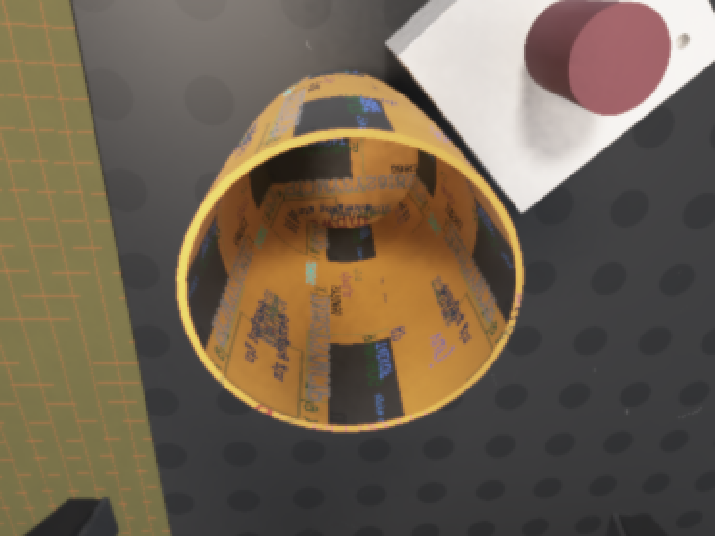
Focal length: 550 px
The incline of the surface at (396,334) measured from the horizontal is 89°.
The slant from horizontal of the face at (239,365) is 90°.
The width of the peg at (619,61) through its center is 4.4 centimeters.
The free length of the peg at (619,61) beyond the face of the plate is 6.0 centimeters.
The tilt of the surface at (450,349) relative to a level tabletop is 90°.
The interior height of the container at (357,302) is 19.0 centimeters.
